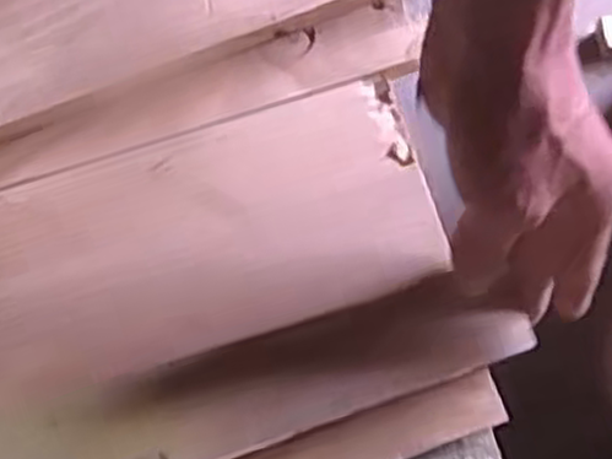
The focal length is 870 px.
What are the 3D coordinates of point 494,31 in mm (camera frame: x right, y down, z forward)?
(70, -74, 349)

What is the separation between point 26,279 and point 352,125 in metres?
0.205

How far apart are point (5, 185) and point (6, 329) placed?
8.2cm

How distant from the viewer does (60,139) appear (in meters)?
0.494

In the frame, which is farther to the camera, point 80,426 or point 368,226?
point 368,226

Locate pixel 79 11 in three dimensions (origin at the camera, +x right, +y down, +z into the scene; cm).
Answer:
(-12.8, -12.3, 49.6)

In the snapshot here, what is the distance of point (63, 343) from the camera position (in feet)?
1.557

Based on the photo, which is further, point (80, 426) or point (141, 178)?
point (141, 178)

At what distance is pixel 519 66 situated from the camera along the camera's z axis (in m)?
0.352

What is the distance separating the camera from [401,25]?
20.64 inches

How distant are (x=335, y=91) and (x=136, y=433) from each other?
22.6 centimetres

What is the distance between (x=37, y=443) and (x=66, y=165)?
0.532 feet

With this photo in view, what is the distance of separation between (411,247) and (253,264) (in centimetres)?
8.8

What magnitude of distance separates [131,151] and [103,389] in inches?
5.56

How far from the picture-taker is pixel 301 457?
459 mm

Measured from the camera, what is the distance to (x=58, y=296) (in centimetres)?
48.2

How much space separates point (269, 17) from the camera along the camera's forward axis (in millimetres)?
498

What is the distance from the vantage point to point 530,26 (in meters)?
0.348

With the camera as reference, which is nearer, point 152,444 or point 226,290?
point 152,444

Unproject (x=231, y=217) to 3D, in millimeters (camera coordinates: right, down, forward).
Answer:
(-43, -7, 499)

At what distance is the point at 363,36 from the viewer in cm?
52.4
